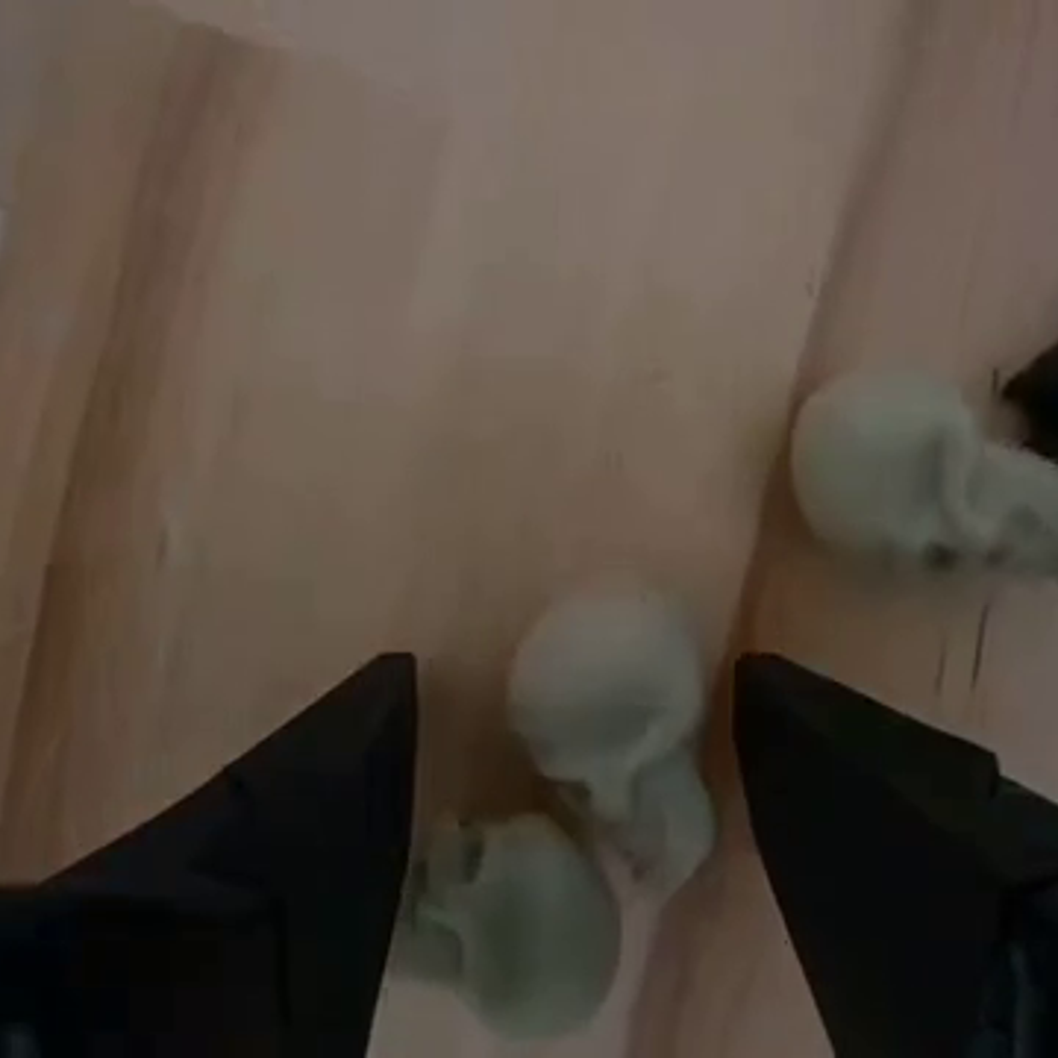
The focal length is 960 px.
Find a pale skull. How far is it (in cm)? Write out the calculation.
Location: (612, 700)
Edges: (598, 585), (618, 854)
Size in the image = sqrt((618 - 598)**2 + (854 - 585)**2) = 270 px
Real size ~ 3.1 cm
Depth = focal length * real size / size in the image = 960 * 3.1 / 270 = 11.0 cm
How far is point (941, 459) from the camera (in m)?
0.101
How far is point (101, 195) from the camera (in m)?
0.107
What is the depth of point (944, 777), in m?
0.075
